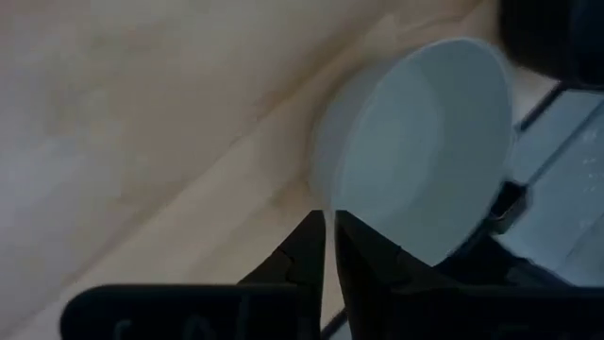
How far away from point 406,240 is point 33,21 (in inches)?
9.82

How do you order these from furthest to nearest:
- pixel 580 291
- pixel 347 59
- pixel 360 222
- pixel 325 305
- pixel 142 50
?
pixel 325 305 → pixel 347 59 → pixel 142 50 → pixel 360 222 → pixel 580 291

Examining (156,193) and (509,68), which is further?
(509,68)

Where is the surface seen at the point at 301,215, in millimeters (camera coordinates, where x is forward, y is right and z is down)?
(231, -2, 32)

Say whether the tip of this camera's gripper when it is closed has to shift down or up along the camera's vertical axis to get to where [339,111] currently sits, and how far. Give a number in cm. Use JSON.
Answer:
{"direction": "up", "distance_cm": 5.7}

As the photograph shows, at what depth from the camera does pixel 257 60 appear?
176mm

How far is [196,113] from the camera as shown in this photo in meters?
0.170

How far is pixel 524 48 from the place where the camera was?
0.257 metres

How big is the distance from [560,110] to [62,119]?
482 millimetres

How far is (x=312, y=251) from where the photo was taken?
0.072m

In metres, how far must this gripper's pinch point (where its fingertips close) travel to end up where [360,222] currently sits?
0.019

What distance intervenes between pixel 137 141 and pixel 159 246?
6.7 cm

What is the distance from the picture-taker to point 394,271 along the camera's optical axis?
63 mm

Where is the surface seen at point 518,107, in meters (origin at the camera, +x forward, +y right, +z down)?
(0.315, 0.223, -0.068)

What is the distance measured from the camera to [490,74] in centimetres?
20.8

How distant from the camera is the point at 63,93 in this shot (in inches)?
5.49

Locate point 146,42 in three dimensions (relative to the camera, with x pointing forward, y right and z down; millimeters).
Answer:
(148, -77, -63)

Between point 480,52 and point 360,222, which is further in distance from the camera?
point 480,52

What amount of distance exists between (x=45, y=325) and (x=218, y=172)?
128 mm

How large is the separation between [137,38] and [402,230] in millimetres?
217

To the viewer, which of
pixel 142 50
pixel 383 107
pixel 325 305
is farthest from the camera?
pixel 325 305

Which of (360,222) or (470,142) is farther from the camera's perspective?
(470,142)

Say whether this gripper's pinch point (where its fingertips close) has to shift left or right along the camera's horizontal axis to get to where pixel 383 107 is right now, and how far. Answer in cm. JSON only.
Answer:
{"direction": "right", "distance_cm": 4.9}

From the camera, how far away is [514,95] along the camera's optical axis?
30.5cm

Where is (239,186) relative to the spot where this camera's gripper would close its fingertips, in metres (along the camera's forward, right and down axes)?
(0.089, -0.052, -0.010)

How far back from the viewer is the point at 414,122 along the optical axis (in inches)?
9.83

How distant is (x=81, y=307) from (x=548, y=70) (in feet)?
1.096
